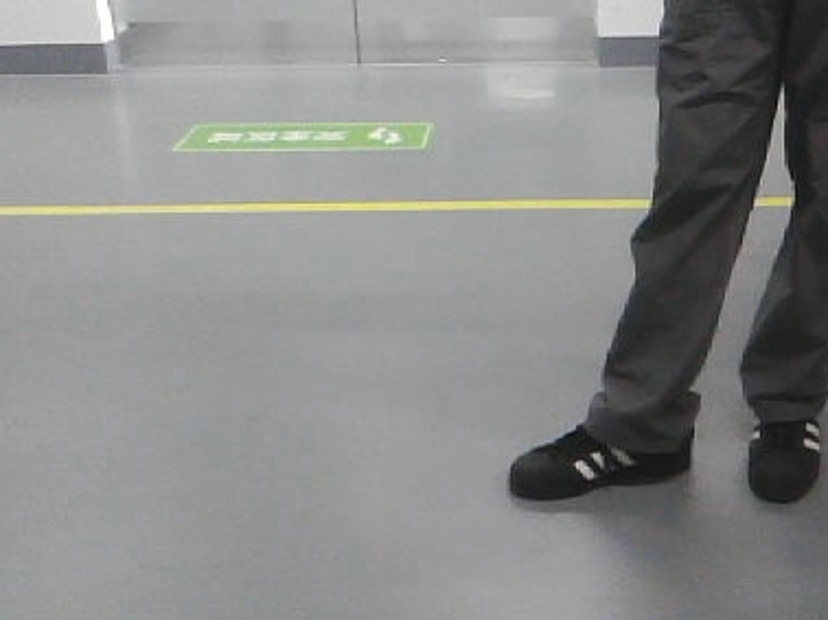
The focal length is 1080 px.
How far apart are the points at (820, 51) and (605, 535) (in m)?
0.726
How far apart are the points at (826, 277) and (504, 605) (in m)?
0.653
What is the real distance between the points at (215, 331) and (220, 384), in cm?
26.1
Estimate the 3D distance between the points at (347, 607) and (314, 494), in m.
0.267
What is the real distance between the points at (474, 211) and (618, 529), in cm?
137.8
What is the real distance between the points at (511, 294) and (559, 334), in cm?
18.6
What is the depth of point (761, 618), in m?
1.378
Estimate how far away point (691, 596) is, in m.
1.430
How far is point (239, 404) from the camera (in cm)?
186.7
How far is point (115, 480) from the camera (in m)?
1.687
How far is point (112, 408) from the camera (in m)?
1.896
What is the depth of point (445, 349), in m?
2.049
